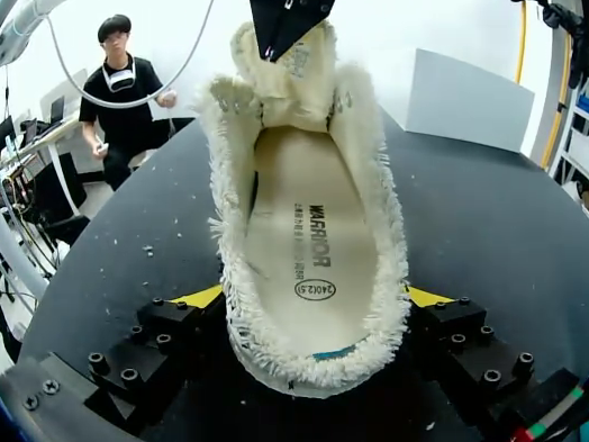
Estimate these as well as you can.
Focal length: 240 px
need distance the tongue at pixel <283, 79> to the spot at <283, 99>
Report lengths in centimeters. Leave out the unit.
1.5

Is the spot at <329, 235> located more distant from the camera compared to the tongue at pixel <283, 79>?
no

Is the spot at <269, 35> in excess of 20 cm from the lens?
no

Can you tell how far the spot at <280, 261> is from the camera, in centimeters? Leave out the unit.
11.3

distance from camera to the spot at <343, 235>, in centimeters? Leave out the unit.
11.9

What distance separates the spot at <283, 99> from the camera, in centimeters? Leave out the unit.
15.3

